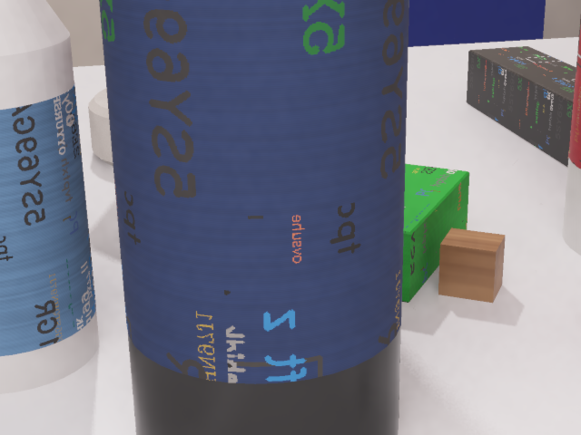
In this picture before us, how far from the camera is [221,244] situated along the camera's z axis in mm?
272

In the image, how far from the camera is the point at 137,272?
0.29m

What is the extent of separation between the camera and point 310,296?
0.916ft

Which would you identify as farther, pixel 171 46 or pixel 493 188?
pixel 493 188

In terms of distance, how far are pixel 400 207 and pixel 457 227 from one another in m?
0.18

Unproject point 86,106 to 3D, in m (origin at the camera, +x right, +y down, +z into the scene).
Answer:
(-0.148, -0.081, 0.735)

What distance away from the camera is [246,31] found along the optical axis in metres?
0.25

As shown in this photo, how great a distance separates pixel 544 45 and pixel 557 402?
2.012 feet

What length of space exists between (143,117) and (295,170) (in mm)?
43

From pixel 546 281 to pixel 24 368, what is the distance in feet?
0.73

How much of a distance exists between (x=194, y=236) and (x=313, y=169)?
37mm

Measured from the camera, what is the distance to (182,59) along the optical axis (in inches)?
10.09

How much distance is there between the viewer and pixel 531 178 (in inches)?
22.38

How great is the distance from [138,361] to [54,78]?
0.10 metres

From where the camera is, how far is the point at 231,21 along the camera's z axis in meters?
0.25

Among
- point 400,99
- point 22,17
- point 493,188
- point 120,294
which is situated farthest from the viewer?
point 493,188

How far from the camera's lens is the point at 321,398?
0.29 m

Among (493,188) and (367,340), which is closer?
(367,340)

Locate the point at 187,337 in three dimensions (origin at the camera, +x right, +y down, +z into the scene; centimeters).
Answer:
(-2.9, 3.4, 28.7)

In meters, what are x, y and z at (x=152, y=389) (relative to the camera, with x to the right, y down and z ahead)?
(-0.042, 0.052, 0.305)

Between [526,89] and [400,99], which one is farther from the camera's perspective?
[526,89]

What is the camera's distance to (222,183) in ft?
0.87

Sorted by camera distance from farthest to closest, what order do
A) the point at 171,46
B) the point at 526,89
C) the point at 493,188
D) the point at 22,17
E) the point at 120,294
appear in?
the point at 526,89 > the point at 493,188 > the point at 120,294 > the point at 22,17 > the point at 171,46
